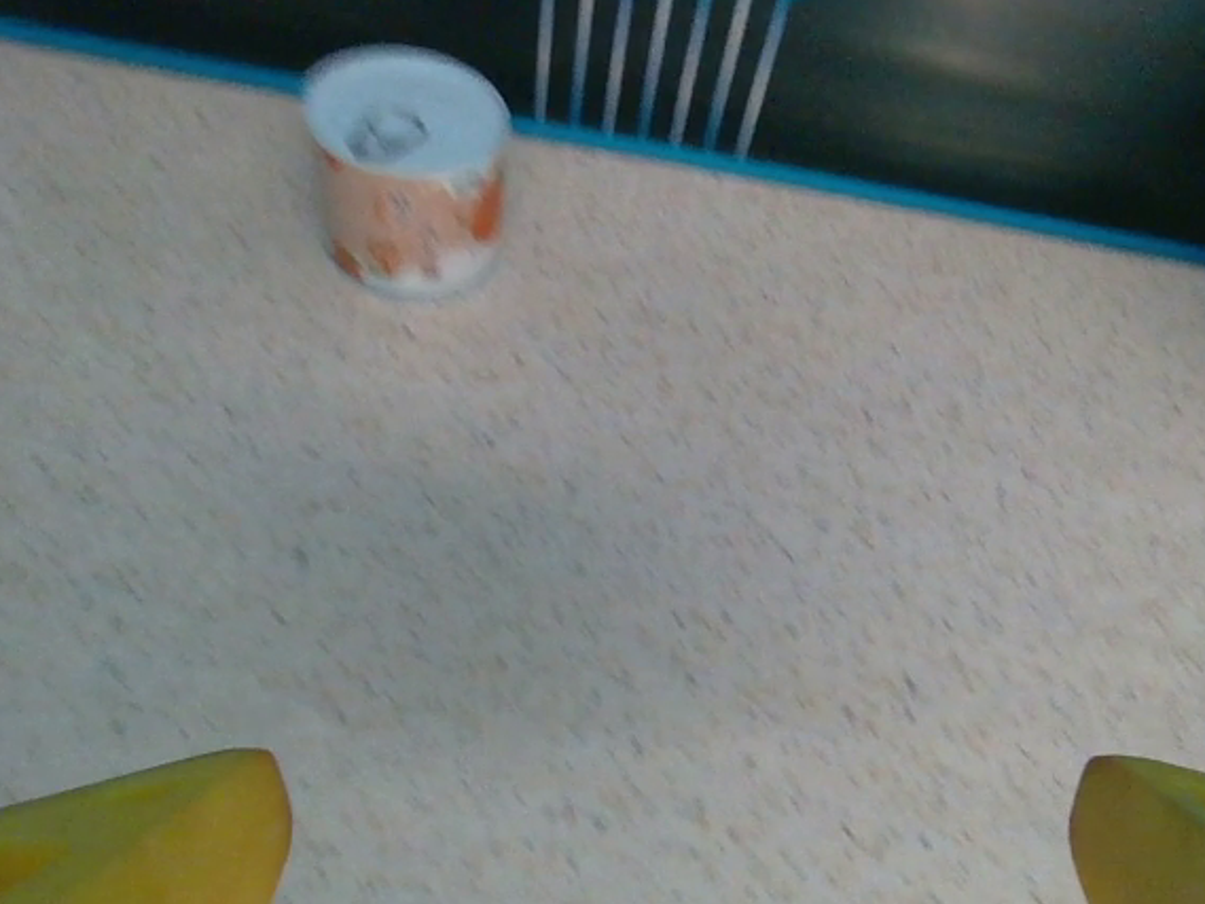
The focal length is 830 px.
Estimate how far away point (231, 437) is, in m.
0.289
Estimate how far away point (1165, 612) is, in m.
0.322
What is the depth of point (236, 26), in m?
0.402
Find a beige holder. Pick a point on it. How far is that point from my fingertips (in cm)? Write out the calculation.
Where the fingertips would meet: pixel (676, 799), depth ≈ 9.3 cm
Beige holder: pixel (407, 125), depth ≈ 30.6 cm
Ahead = object depth - fingertip depth = 30.6 - 9.3 = 21.3 cm
Right of the fingertips ≈ -9.7 cm
Down from the fingertips ≈ -17.3 cm
Distance = sqrt(ahead^2 + right^2 + down^2) = sqrt(21.3^2 + (-9.7)^2 + (-17.3)^2) = 29.1 cm
